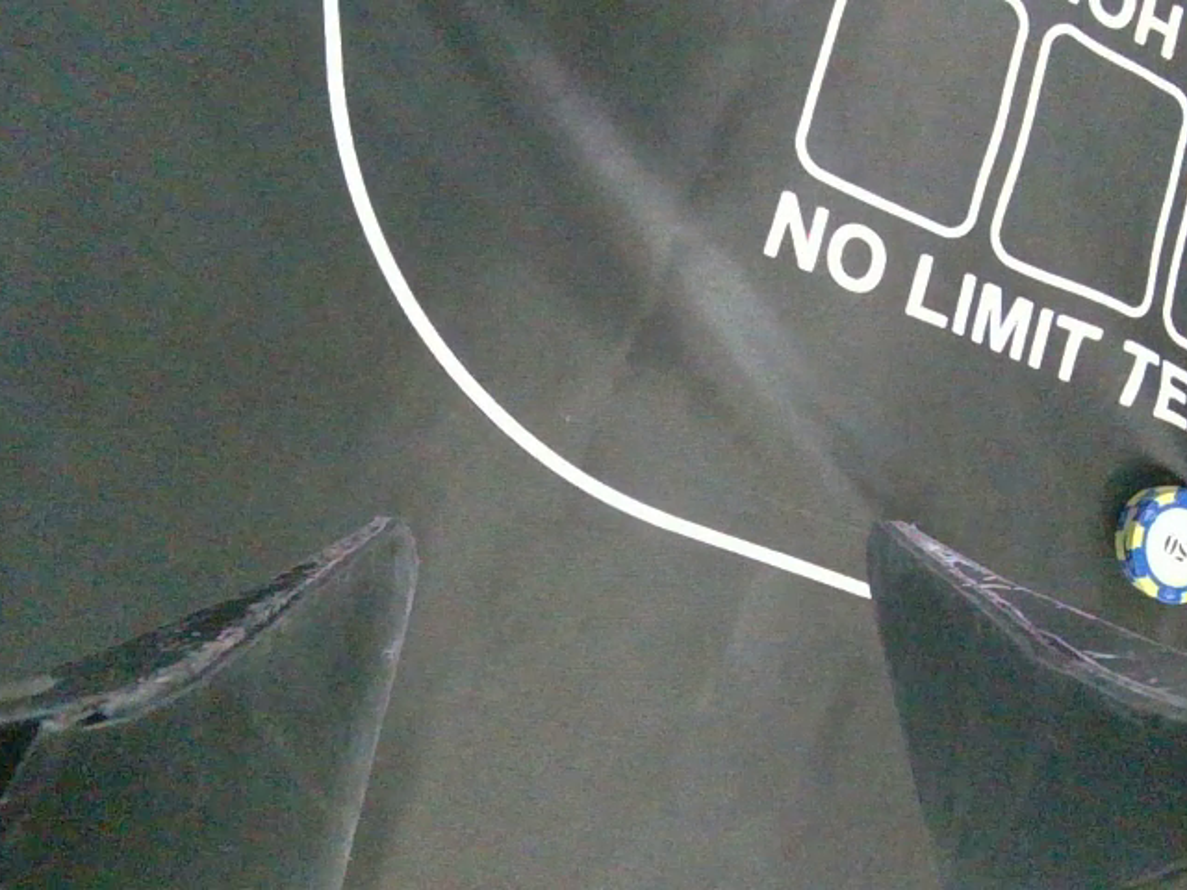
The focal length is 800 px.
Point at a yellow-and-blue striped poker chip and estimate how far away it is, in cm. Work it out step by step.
Position in the image: (1167, 546)
Endpoints: (1168, 486), (1168, 603)
Apparent span = 603 - 486 = 117 px
True span ≈ 4.2 cm
Distance = focal length × true span / apparent span = 800 × 4.2 / 117 = 28.7 cm
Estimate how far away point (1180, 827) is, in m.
0.06
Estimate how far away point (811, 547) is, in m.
0.26
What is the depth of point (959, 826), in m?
0.11
